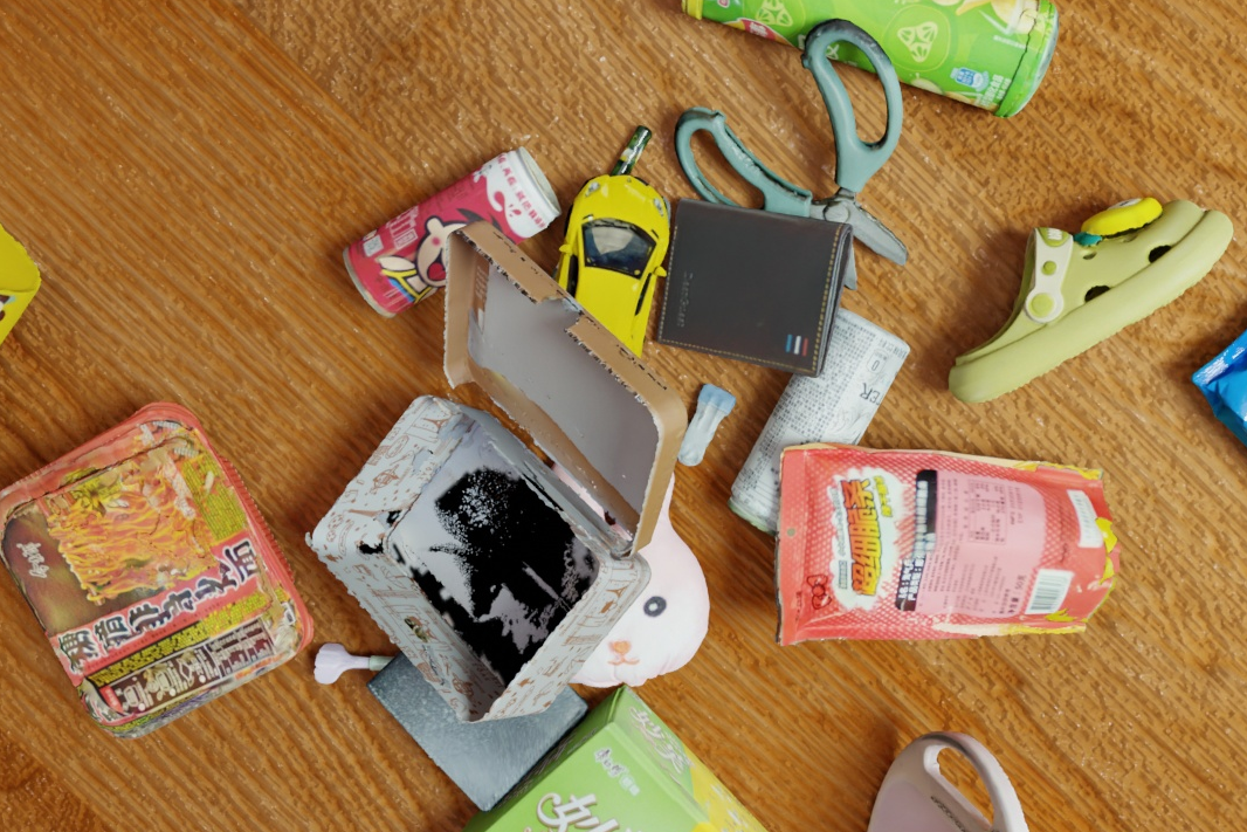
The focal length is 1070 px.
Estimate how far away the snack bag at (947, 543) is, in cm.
66.7
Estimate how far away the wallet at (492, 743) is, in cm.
71.9
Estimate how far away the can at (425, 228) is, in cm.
68.9
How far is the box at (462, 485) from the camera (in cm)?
64.0
